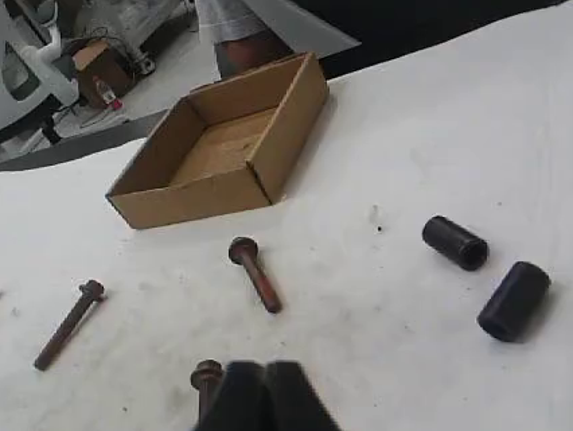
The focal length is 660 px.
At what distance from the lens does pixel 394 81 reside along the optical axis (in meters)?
0.540

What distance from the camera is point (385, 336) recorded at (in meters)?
0.337

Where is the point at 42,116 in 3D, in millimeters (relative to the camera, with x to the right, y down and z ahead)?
(-1013, -410, 2718)

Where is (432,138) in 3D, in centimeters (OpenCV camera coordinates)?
(9.9, -5.2, 45.2)

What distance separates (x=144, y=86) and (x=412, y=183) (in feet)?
10.683

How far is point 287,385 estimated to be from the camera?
0.103 m

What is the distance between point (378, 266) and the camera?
379mm

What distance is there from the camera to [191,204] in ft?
1.682

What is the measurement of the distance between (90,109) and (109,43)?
0.383 metres

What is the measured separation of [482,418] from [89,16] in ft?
12.267

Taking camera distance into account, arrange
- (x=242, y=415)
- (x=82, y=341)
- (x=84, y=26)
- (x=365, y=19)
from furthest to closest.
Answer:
(x=84, y=26)
(x=365, y=19)
(x=82, y=341)
(x=242, y=415)

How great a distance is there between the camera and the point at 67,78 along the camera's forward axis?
2.729 m

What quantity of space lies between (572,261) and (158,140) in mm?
391

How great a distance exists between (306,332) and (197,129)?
0.329 meters

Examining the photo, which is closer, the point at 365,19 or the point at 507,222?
the point at 507,222

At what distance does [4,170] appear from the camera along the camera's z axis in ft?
2.926

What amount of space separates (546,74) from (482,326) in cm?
21.7

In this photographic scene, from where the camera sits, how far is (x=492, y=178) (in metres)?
0.389

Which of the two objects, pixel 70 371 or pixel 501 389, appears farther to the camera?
pixel 70 371

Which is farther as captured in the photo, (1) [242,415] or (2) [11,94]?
(2) [11,94]

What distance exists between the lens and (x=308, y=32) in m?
0.726

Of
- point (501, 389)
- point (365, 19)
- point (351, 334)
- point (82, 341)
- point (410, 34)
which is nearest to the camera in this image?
point (501, 389)

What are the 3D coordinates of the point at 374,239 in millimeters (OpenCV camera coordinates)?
(53, 14, 400)
